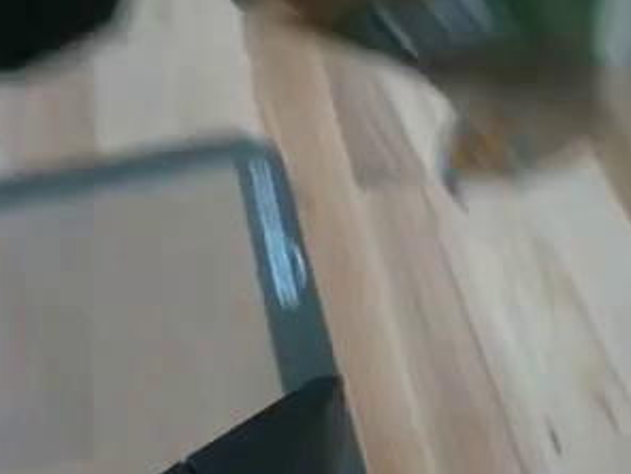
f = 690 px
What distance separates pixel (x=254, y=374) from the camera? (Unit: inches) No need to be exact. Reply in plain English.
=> The camera is separated from pixel (x=254, y=374) by 12in.
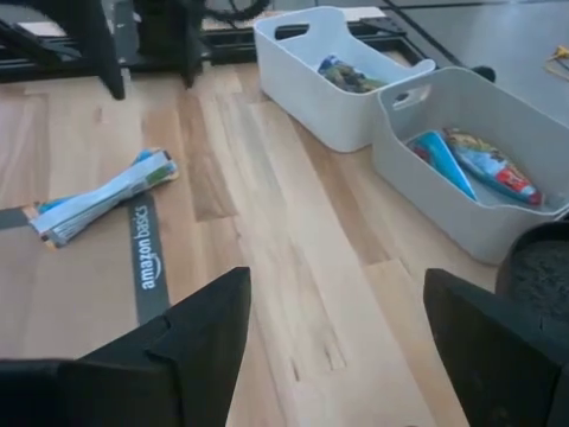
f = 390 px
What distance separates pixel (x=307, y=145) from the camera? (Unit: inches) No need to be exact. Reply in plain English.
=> The camera is separated from pixel (x=307, y=145) by 18in.
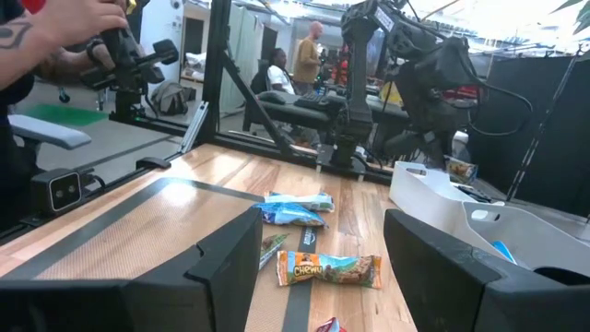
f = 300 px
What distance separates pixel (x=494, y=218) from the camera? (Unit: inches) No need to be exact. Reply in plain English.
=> The camera is separated from pixel (x=494, y=218) by 20in.
